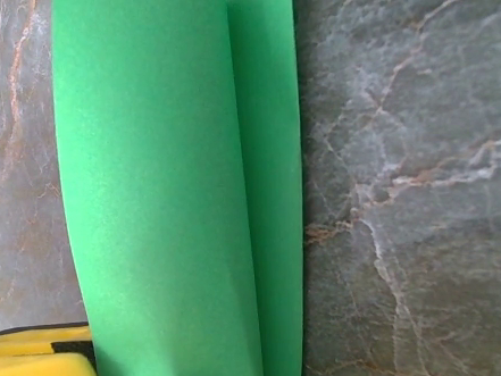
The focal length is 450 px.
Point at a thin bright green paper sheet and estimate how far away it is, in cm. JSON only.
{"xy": [150, 95], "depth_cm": 7.2}
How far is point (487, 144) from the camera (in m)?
0.06
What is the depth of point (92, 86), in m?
0.07
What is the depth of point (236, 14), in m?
0.07
